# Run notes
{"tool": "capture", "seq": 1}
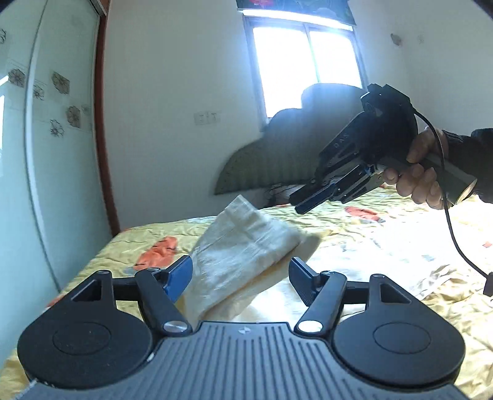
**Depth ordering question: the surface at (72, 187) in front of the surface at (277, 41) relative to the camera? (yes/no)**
Yes.

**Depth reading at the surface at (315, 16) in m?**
1.44 m.

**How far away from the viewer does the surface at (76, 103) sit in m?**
1.02 m.

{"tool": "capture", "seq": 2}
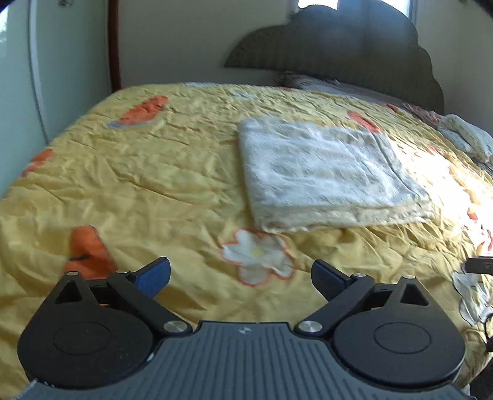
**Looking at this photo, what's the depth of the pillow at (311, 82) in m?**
1.13 m.

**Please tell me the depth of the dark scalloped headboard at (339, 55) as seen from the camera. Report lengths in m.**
1.25 m.

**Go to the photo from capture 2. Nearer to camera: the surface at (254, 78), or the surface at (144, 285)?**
The surface at (144, 285).

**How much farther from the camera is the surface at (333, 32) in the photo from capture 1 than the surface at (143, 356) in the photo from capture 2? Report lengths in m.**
1.53 m.

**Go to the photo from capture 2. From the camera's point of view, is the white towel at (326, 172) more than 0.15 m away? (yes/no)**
Yes.

